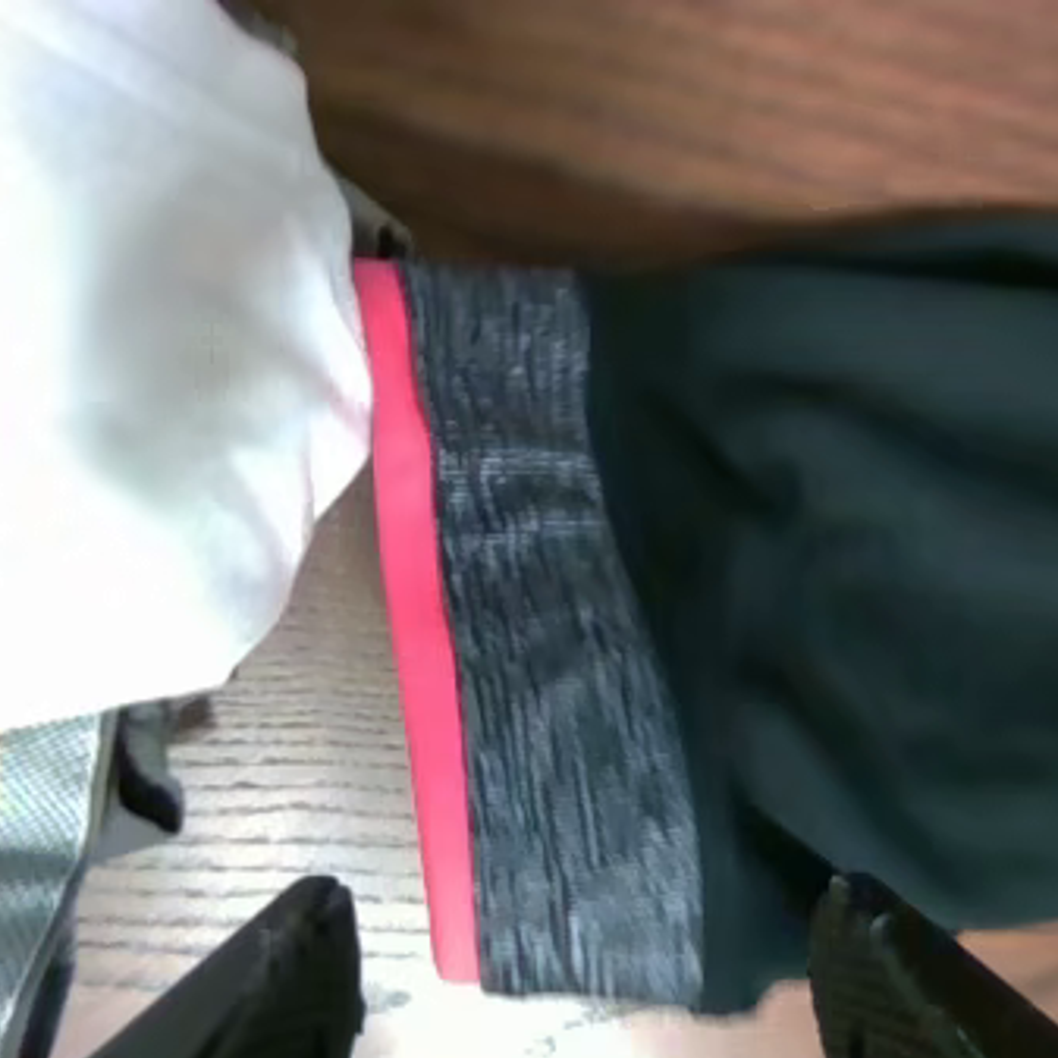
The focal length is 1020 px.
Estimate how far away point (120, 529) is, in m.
0.139
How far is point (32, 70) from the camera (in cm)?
12.5
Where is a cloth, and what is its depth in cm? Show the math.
Pixel: (1015, 582)
Opposite edges: (966, 216), (1030, 920)
Apparent span = √((1030 - 966)² + (920 - 216)²) = 707 px
Actual span ≈ 19.6 cm
Depth = focal length × actual span / apparent span = 1020 × 19.6 / 707 = 28.3 cm
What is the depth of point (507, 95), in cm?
23.8
